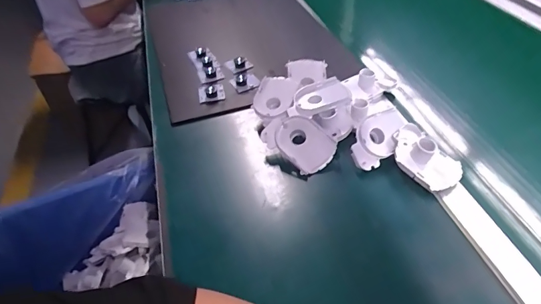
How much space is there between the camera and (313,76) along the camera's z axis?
0.657 meters

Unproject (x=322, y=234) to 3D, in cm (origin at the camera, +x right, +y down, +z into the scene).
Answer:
(6.7, 10.6, 49.8)

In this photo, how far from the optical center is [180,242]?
1.672 ft

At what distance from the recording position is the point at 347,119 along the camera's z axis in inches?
22.74

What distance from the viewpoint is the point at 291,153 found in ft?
1.832

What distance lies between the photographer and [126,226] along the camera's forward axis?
823 mm

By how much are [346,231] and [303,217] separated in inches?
2.29

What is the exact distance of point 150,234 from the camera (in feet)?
2.533

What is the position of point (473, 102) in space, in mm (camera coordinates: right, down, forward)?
(541, -132, 1038)

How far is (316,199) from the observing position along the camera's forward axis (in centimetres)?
52.4

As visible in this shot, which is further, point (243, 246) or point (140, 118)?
point (140, 118)

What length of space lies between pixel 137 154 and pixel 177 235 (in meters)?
0.291

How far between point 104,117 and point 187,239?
3.667 ft

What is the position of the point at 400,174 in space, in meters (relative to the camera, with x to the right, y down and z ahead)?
(0.175, 0.030, 0.524)

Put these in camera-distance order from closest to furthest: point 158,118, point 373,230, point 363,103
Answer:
point 373,230 < point 363,103 < point 158,118

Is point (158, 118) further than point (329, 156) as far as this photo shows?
Yes

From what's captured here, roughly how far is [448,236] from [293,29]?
0.897m

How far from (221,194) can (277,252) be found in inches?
4.33

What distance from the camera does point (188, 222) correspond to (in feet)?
1.688

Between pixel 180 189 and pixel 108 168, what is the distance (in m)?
0.304

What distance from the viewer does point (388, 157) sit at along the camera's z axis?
21.11 inches

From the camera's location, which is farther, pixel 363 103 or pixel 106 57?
pixel 106 57

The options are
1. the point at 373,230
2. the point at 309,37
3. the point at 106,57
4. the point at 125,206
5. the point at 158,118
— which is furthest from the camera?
the point at 309,37
